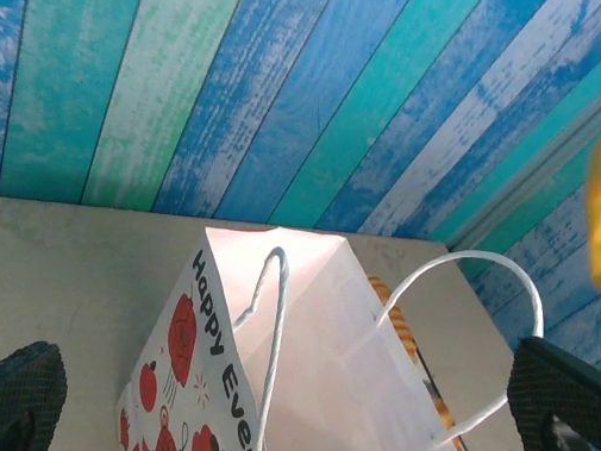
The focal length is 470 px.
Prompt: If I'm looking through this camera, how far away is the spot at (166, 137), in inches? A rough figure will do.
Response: Estimated at 22 inches.

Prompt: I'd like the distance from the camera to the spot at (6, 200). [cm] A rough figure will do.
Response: Its depth is about 53 centimeters.

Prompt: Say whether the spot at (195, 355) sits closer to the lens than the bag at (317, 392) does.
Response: yep

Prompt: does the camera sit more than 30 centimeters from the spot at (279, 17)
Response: yep

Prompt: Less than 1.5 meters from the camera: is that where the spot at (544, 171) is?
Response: yep

